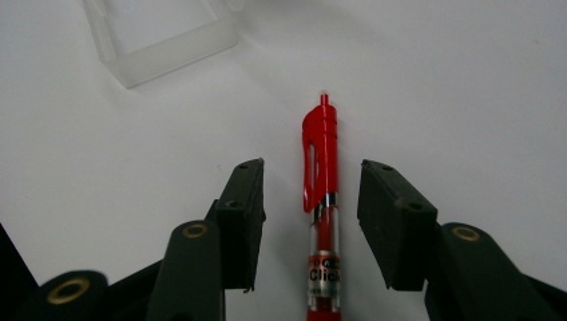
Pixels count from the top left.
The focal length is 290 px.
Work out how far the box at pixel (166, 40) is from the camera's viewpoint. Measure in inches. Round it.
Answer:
Approximately 6 inches.
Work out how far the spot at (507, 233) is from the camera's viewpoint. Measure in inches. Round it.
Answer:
Approximately 5 inches.
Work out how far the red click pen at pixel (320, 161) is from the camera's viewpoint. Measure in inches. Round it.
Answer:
Approximately 5 inches.
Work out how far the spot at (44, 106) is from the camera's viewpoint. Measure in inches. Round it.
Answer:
Approximately 6 inches.
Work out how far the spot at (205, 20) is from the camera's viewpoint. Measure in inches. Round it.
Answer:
Approximately 7 inches.
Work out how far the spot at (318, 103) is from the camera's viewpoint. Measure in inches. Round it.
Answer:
Approximately 6 inches.
